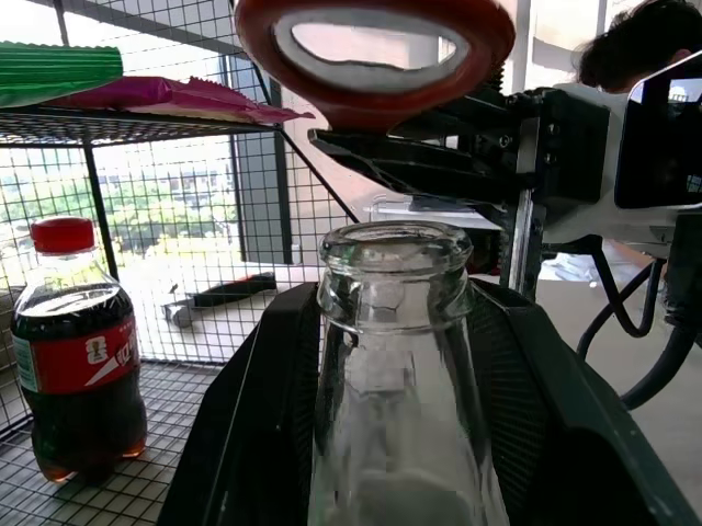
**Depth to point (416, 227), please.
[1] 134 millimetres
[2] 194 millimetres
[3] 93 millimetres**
3

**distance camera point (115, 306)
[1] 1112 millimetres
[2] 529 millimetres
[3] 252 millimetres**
3

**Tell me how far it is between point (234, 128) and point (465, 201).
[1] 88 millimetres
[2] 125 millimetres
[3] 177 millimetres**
3

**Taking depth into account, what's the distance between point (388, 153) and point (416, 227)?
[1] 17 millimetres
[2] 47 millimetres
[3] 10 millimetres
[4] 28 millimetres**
2

